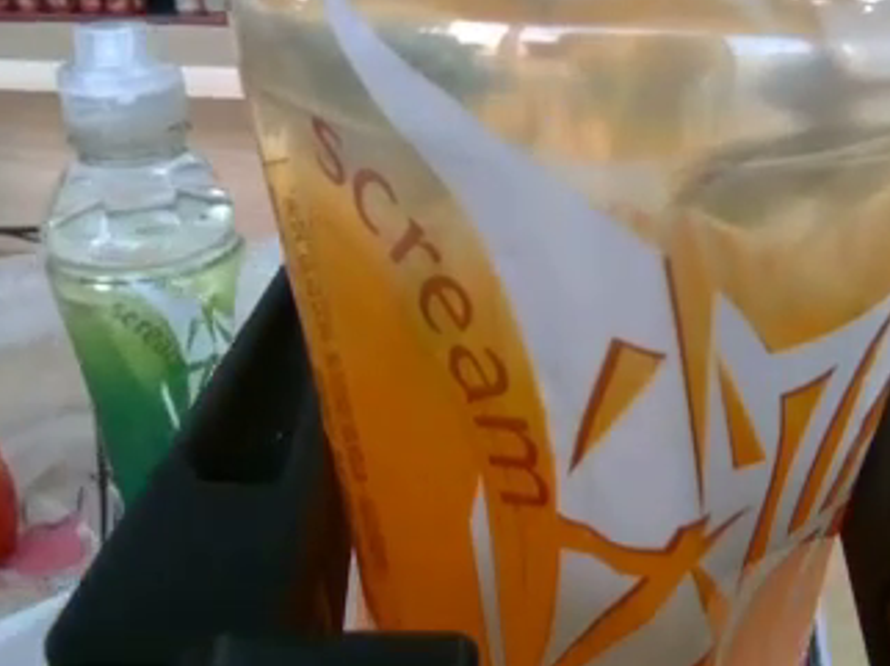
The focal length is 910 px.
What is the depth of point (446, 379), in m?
0.070
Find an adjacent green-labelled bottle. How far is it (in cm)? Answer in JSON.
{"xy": [145, 247], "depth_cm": 29.7}
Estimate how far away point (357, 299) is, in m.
0.070
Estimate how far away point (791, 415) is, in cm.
7.3
